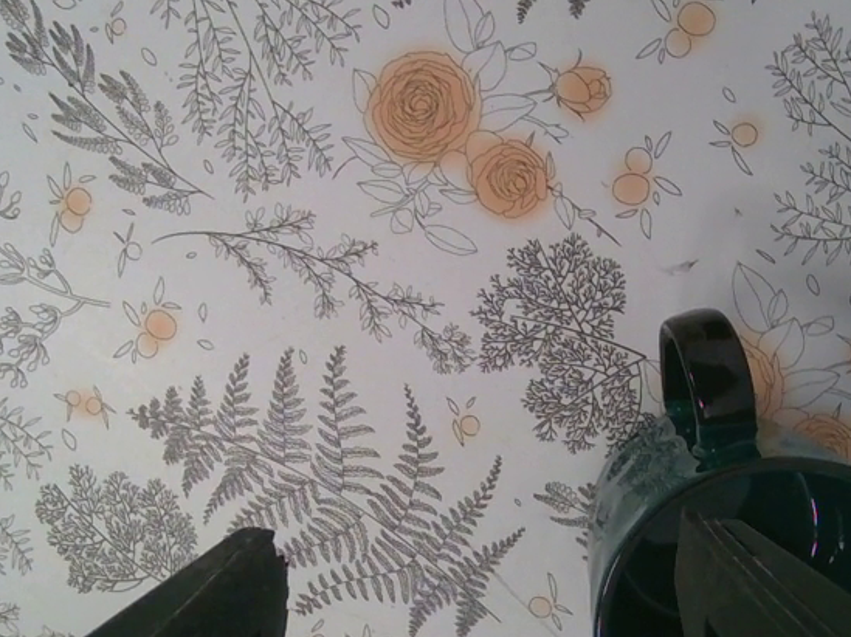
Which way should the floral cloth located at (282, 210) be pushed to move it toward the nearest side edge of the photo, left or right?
left

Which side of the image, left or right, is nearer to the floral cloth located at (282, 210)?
left

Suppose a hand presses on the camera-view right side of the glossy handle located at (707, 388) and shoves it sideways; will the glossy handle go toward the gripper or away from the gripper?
toward the gripper

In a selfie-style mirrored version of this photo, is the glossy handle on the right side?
no

